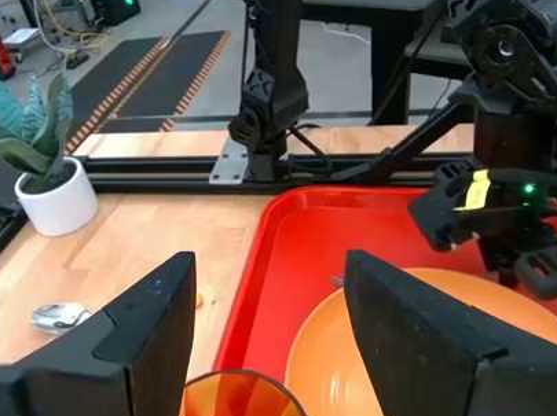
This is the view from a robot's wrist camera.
Input: Gripper-frame vertical error to the plate at column 328, row 376 (inches)? Format: JSON Count up as positive.
Output: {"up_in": -9.1}
Input: Relative to the TCP, is the plate at column 328, row 376 off to the right? Format: JSON
Output: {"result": true}
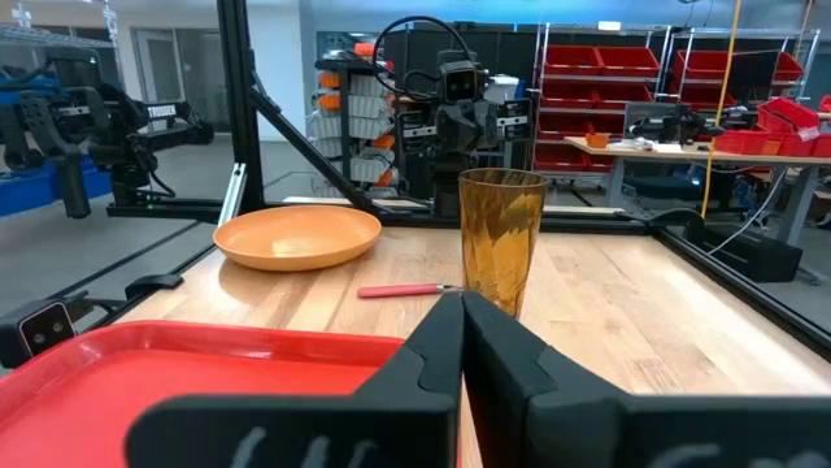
Input: Gripper-frame vertical error to the tray at column 75, row 395 (inches)? Format: JSON Count up as positive.
Output: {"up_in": -7.0}
Input: Relative to the TCP, is the pinkish handle off to the right? Format: JSON
Output: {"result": false}
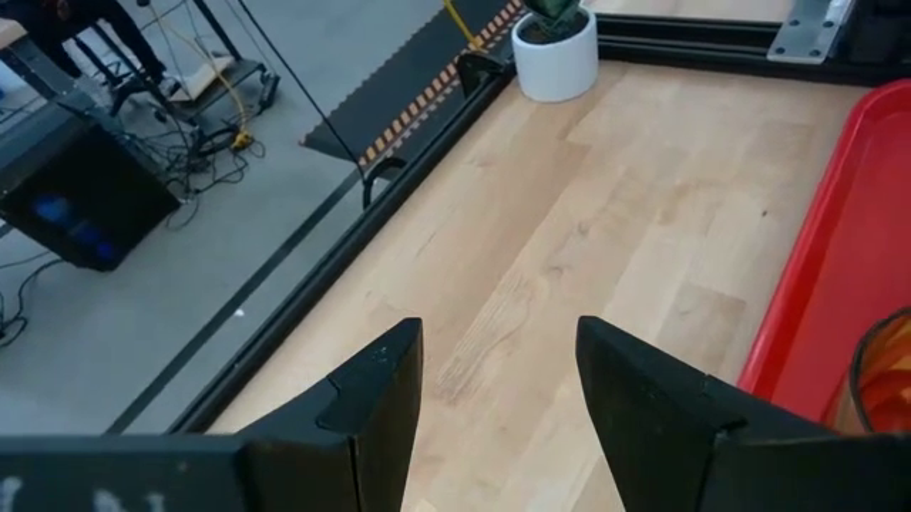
Input: Relative to the TCP, is the tray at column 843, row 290 off to the right? Format: JSON
Output: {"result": true}
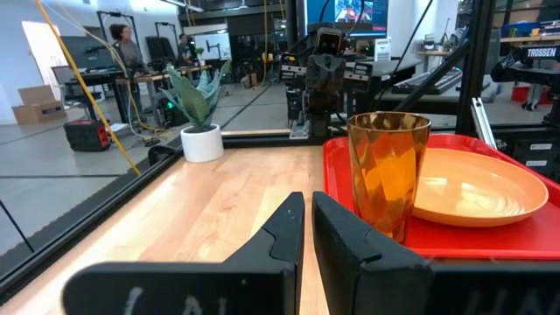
Input: Relative to the TCP, is the cup at column 388, row 134 off to the right? Format: JSON
Output: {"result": true}
